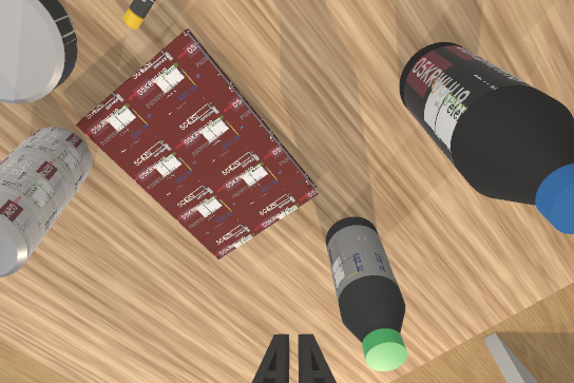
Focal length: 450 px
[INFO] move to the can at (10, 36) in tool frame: 0.19 m left, 0.07 m up, 0.21 m forward
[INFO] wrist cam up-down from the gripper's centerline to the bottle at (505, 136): 0.03 m up
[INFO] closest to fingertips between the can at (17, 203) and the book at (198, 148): The can
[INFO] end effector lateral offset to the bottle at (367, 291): 0.06 m right
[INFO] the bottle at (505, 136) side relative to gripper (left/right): Right
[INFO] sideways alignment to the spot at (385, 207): 0.09 m right
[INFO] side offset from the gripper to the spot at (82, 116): 0.17 m left
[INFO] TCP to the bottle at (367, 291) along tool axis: 0.17 m
